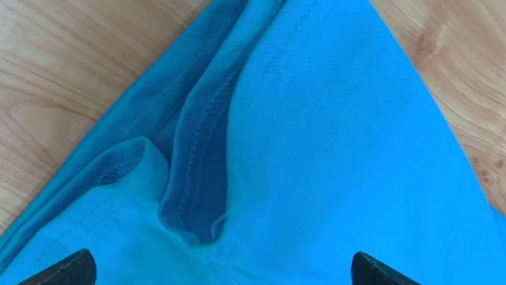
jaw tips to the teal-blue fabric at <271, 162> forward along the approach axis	6.1 cm.
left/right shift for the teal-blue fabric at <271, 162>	Right: 2.1 cm.
